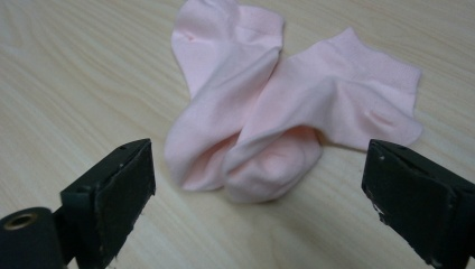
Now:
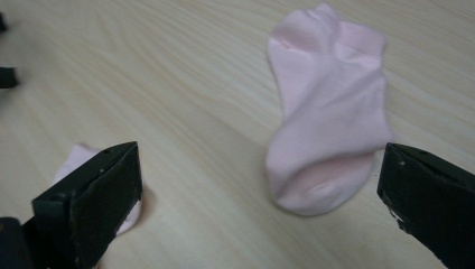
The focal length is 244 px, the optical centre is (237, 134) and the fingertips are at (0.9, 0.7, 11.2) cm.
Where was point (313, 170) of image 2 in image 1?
[214, 155]
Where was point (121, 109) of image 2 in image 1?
[21, 106]
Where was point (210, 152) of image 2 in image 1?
[108, 146]
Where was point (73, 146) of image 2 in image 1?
out of view
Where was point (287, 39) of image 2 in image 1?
[189, 30]
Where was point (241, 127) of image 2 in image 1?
[141, 118]
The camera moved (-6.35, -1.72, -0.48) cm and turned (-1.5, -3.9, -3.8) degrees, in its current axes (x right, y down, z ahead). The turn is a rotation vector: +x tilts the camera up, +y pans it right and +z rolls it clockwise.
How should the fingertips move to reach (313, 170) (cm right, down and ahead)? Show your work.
Same point in image 1: (214, 155)
Lens distortion: small
Corrected for the turn = (214, 155) rotated by (1.5, 3.9, 3.8) degrees = (230, 147)
Shift in x = 230 - 313 = -83 px
Pixels from centre = 230 - 237 = -7 px
Depth = (focal length * move right - pixels from centre * move ahead) / shift = (244 * (-6.35) - (-7) * (-0.48)) / (-83) = (-1549.4 - 3.36) / (-83) = -1552.76 / (-83) = 18.7 cm
Right of the camera = (x - centre x) * depth / focal length = (313 - 237) * 18.7 / 244 = 5.8 cm
Down from the camera = (y - centre y) * depth / focal length = (170 - 134) * 18.7 / 244 = 2.8 cm
Offset = (right, down, depth) - fingertips = (5.8, 2.8, 18.7) - (0.9, 0.7, 11.2) = (4.9, 2.1, 7.5) cm
Between the fingers? no
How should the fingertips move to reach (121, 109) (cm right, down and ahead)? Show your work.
Same point in image 1: (21, 106)
Lens distortion: small
Corrected for the turn = (21, 106) rotated by (1.5, 3.9, 3.8) degrees = (51, 88)
Shift in x = 51 - 121 = -70 px
Pixels from centre = 51 - 237 = -186 px
Depth = (focal length * move right - pixels from centre * move ahead) / shift = (244 * (-6.35) - (-186) * (-0.48)) / (-70) = (-1549.4 - 89.28) / (-70) = -1638.68 / (-70) = 23.4 cm
Right of the camera = (x - centre x) * depth / focal length = (121 - 237) * 23.4 / 244 = -11.1 cm
Down from the camera = (y - centre y) * depth / focal length = (109 - 134) * 23.4 / 244 = -2.4 cm
Offset = (right, down, depth) - fingertips = (-11.1, -2.4, 23.4) - (0.9, 0.7, 11.2) = (-12.0, -3.1, 12.2) cm
Between the fingers? no
